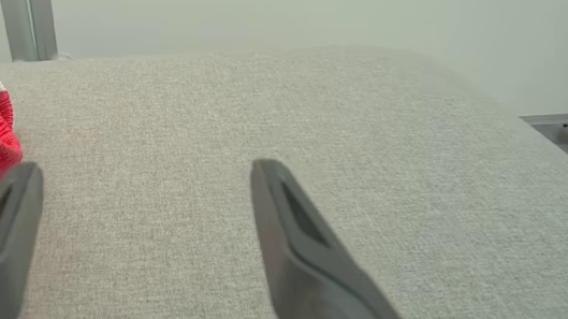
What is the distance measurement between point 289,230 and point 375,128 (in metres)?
0.29

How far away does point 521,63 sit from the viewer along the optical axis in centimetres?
94.6

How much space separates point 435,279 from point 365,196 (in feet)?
0.19

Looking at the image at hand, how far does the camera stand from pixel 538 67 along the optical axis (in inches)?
37.89

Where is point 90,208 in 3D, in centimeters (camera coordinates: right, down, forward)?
(-9.8, 2.6, 26.2)

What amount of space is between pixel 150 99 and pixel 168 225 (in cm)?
13.2

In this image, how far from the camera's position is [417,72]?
0.47 m

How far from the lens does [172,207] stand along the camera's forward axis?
273mm

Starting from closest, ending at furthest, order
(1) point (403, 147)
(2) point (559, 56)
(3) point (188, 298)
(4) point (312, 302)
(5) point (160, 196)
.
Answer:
(4) point (312, 302), (3) point (188, 298), (5) point (160, 196), (1) point (403, 147), (2) point (559, 56)

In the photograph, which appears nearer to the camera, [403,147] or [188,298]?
[188,298]

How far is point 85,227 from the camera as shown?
251 mm

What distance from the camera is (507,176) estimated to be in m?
0.35

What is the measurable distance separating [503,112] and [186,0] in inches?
16.92

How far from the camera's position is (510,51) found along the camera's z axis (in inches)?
36.44

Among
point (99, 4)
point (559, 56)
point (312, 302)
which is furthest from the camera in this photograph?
point (559, 56)

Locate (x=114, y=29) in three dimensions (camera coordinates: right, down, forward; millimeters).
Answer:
(-226, -179, 692)

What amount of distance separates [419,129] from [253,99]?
10.8cm

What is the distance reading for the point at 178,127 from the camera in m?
0.34

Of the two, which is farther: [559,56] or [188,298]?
[559,56]

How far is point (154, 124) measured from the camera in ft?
1.10

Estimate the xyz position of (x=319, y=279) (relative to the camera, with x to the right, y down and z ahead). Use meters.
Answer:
(0.005, 0.018, 0.086)

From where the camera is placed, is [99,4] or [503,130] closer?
[503,130]

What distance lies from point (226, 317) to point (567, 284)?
160 mm
